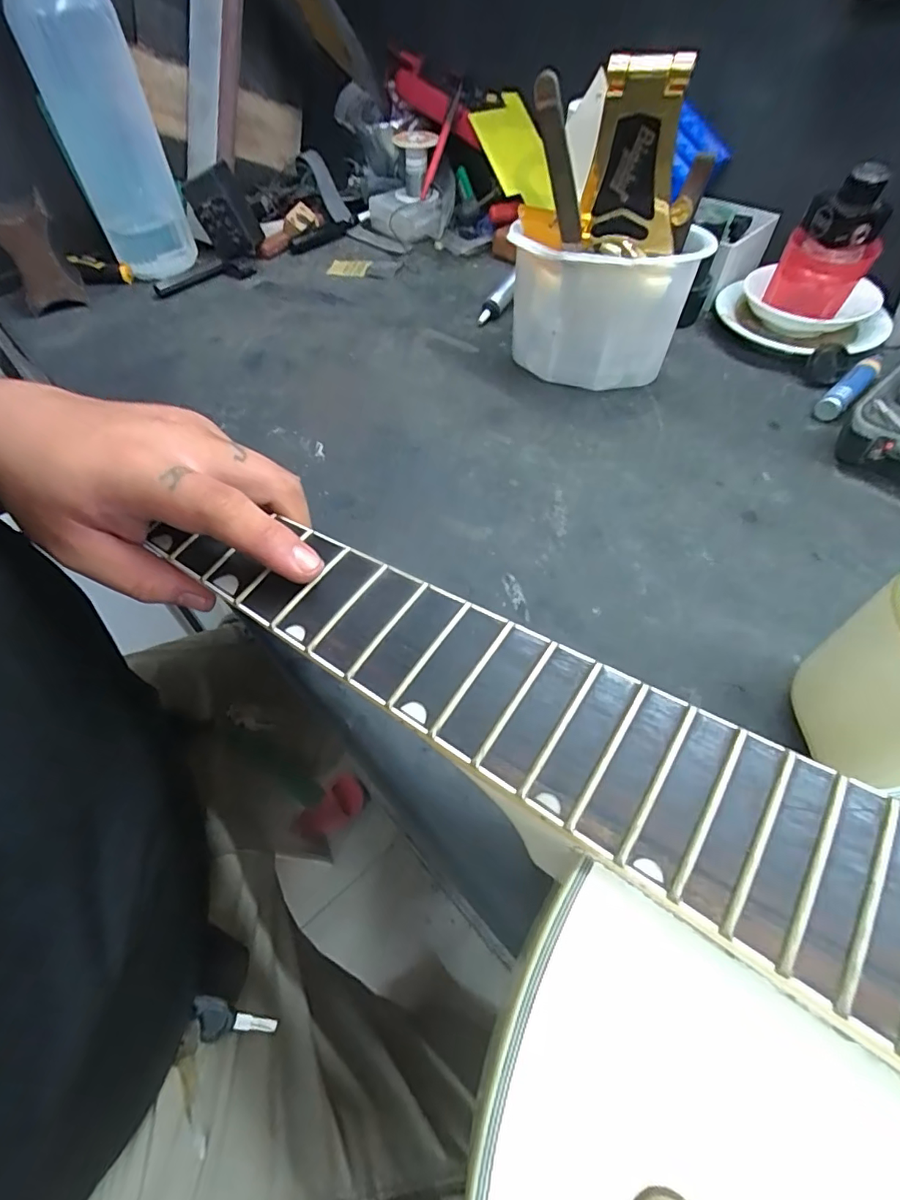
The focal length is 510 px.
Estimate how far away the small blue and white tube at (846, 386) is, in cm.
39.6
